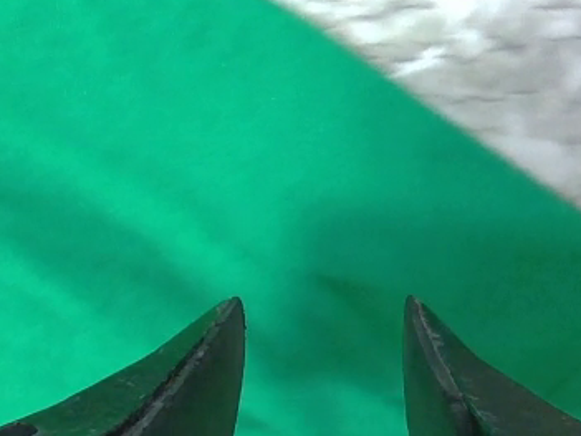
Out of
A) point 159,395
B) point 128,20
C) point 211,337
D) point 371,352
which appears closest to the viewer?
point 159,395

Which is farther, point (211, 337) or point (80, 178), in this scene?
point (80, 178)

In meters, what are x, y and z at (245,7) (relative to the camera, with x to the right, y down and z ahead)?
(-0.010, -0.050, 0.157)

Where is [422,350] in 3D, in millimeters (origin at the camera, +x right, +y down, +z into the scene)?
(23, 23, 112)

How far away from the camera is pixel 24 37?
0.163 metres

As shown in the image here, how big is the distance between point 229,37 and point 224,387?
3.26 inches

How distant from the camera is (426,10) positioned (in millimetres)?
156

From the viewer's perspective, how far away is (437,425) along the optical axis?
0.299 ft

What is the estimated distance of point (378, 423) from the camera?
19.2 centimetres

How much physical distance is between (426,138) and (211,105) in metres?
0.055

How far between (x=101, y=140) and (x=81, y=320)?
0.054 m

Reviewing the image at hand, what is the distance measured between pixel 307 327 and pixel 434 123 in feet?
0.219

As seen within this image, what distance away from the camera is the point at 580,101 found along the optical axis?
160mm

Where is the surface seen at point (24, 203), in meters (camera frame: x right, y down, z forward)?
(-0.070, -0.004, 0.178)

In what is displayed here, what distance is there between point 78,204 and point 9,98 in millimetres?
31

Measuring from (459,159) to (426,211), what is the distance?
0.016 m

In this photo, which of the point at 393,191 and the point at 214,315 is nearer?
the point at 214,315

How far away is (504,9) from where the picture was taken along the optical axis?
154 millimetres

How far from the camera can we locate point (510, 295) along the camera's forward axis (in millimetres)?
177

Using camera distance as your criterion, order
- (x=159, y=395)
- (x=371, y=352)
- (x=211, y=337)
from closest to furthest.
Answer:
(x=159, y=395)
(x=211, y=337)
(x=371, y=352)

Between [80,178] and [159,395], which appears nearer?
[159,395]

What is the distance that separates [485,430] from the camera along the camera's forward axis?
0.245 ft

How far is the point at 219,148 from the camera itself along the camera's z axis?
0.169m
